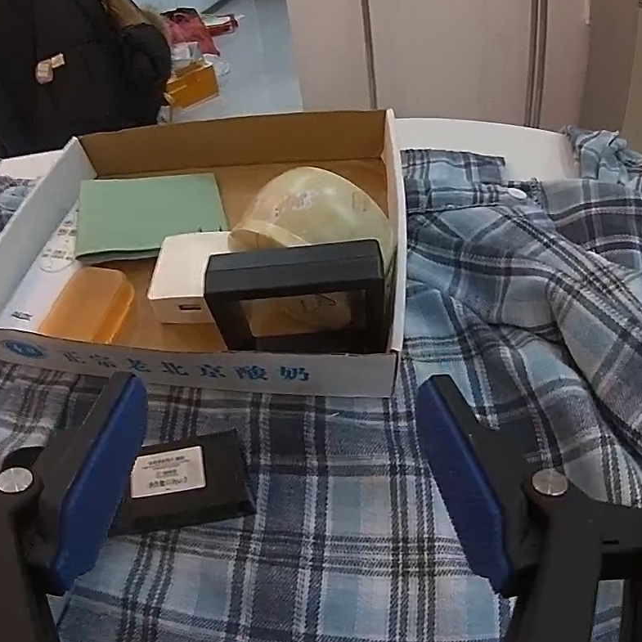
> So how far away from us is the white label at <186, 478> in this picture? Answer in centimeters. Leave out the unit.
18.4
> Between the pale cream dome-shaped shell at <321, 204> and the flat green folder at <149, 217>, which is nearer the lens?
pale cream dome-shaped shell
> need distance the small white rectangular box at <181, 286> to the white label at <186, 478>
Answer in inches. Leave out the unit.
4.1
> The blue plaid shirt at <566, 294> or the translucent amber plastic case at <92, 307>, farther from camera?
translucent amber plastic case
